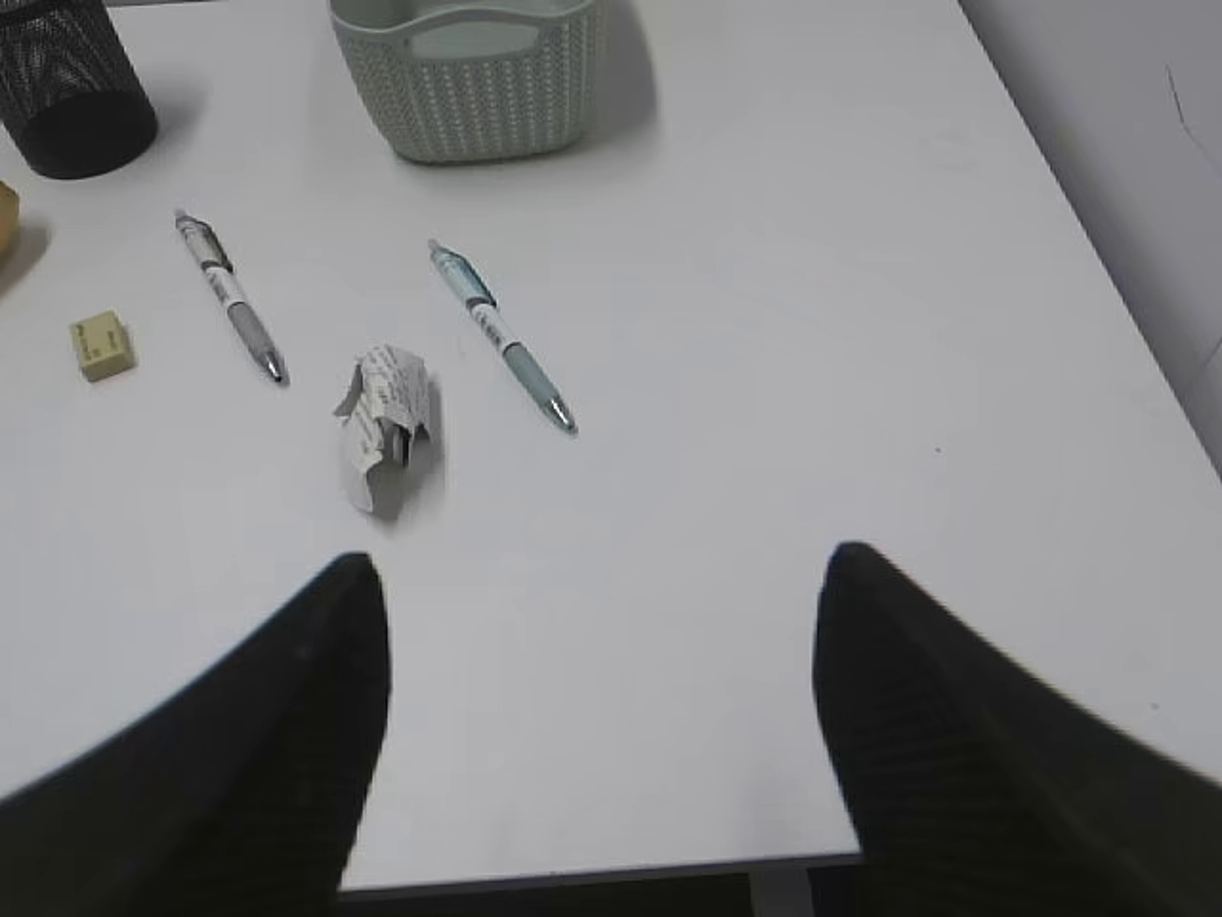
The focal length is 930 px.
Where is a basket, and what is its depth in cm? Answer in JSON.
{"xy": [461, 81], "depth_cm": 48.7}
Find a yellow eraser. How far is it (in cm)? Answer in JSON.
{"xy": [100, 339], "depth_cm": 45.0}
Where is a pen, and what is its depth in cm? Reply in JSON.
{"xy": [455, 268], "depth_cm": 48.0}
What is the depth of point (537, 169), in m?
0.533
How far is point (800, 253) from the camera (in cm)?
48.5
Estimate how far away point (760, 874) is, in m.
0.317
